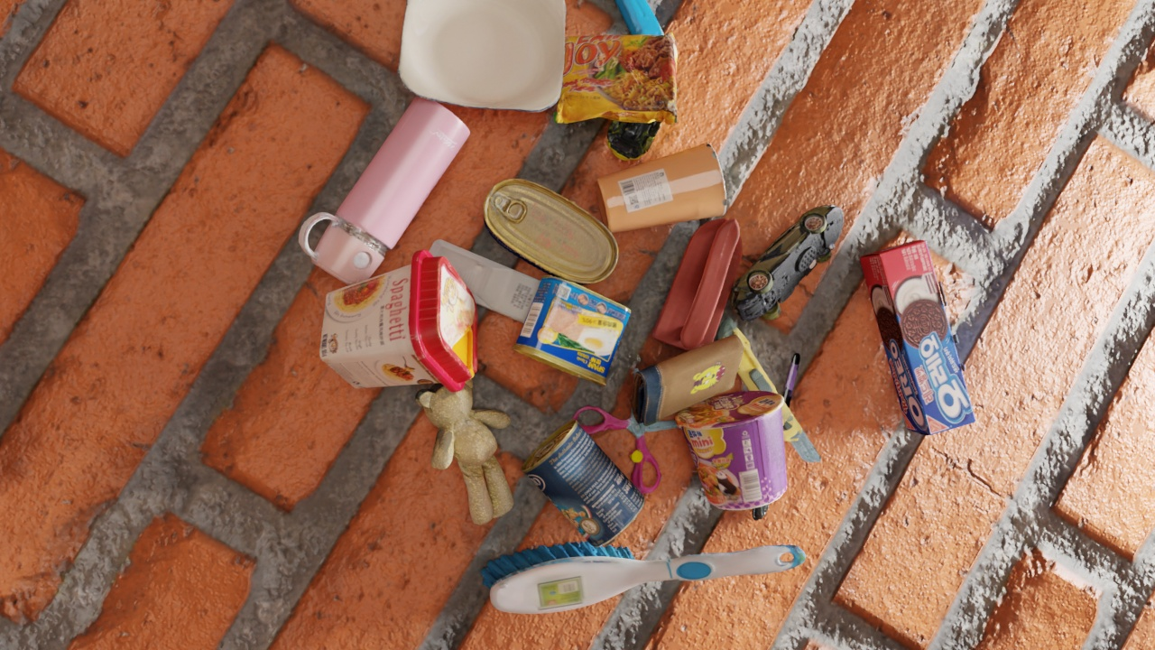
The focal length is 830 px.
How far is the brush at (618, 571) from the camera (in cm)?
83.4
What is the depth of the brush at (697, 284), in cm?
86.6
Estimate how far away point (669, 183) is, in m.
0.822
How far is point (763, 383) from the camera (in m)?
0.889
